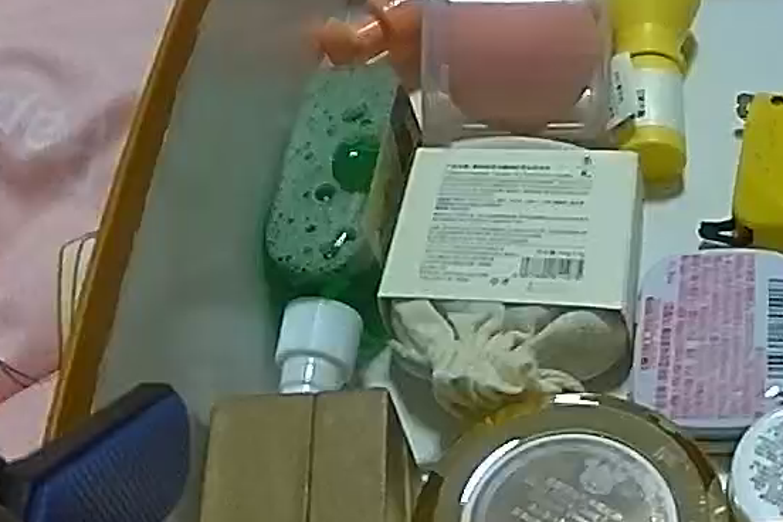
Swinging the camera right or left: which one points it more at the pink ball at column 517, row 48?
right
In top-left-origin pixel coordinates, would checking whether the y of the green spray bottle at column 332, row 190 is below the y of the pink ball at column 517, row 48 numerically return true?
no
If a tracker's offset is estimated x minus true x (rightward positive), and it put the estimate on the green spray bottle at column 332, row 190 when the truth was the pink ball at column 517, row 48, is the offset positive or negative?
negative
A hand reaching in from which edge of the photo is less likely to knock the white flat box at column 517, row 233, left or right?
left
